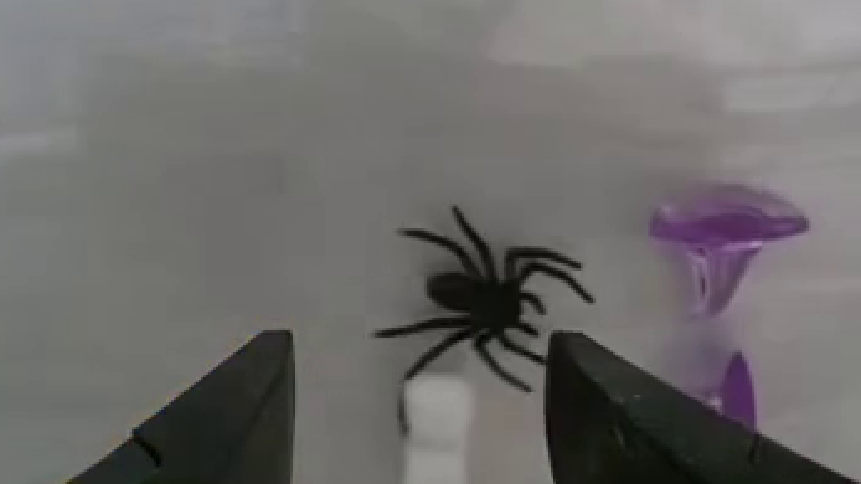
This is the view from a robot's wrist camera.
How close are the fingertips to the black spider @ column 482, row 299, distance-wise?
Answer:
1.3 in away.
